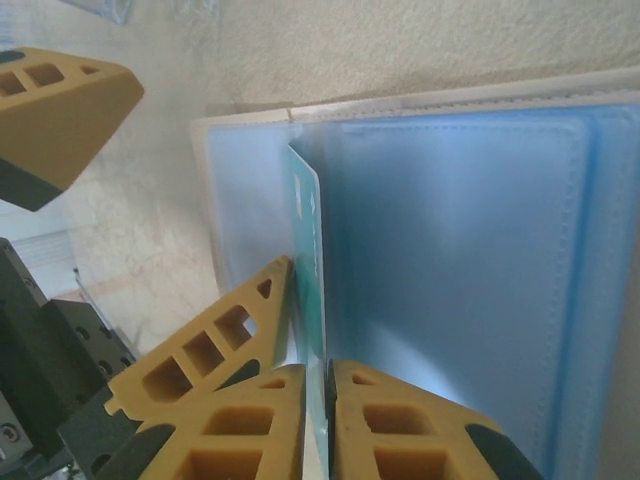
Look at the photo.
The correct sideways move for the gripper to avoid the card holder near [460, 250] is to the left.
Toward the teal credit card near [308, 230], the card holder near [460, 250] needs a camera-frame move of 1.3 inches to the left, 0.2 inches up and 0.9 inches forward.
